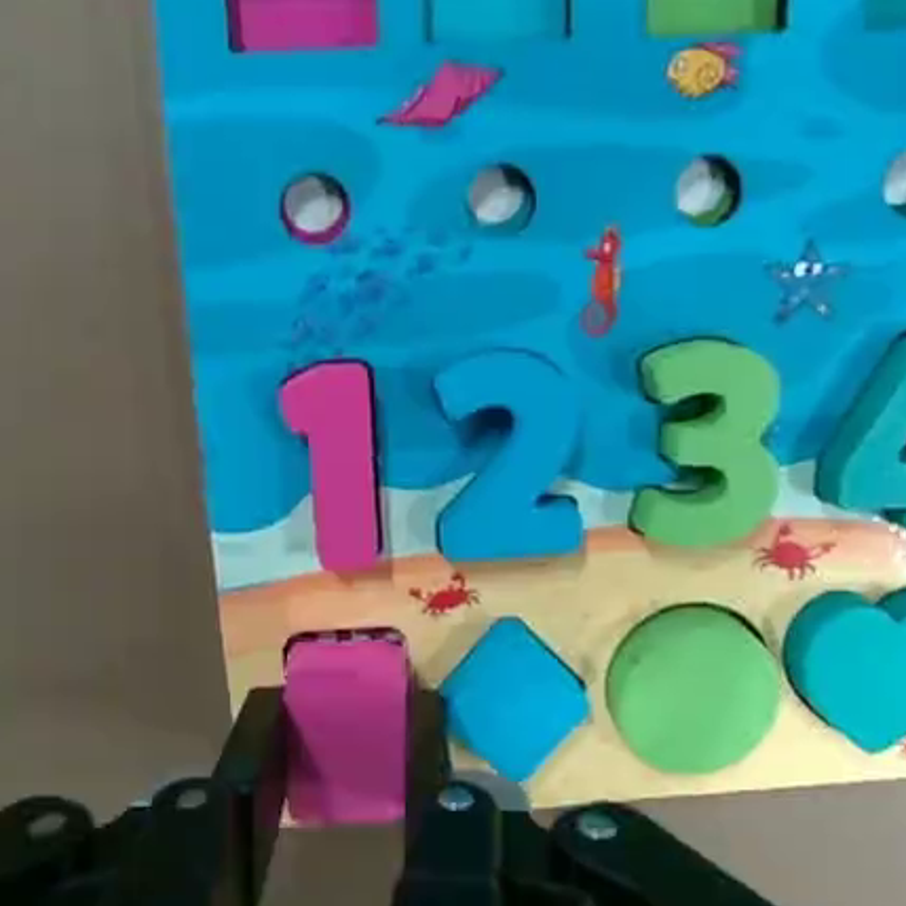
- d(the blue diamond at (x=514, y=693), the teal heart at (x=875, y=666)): 0.075 m
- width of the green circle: 0.035 m
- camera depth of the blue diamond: 0.165 m
